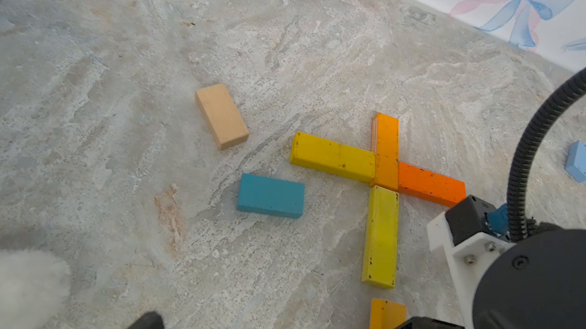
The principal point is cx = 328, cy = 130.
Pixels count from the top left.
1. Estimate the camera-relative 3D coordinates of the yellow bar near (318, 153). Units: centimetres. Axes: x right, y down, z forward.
[-0.5, 1.4, 32.9]
